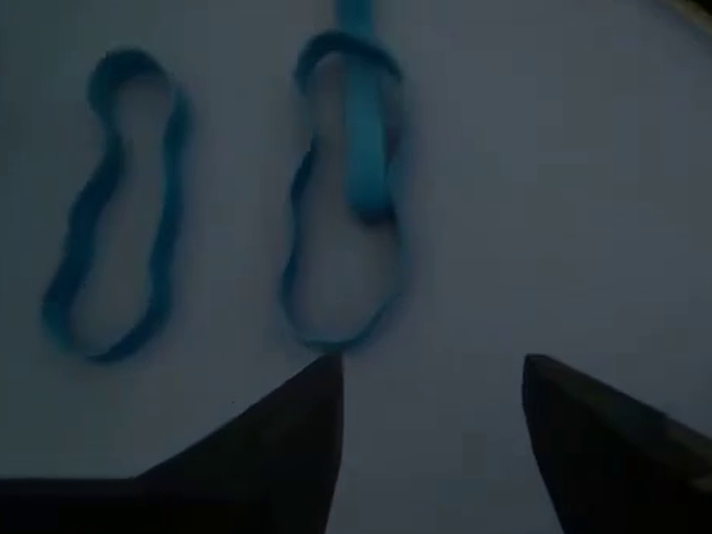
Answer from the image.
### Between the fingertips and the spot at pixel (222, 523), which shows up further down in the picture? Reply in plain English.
In the picture, the spot at pixel (222, 523) appears further down.

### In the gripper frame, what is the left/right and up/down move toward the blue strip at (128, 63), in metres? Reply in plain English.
The gripper should go 0.14 m to the left and 0.07 m up.

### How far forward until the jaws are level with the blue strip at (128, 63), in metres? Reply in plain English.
I'd say 0.18 m.

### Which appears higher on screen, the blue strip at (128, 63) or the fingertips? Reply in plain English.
In the photo, the blue strip at (128, 63) appears higher than the fingertips.

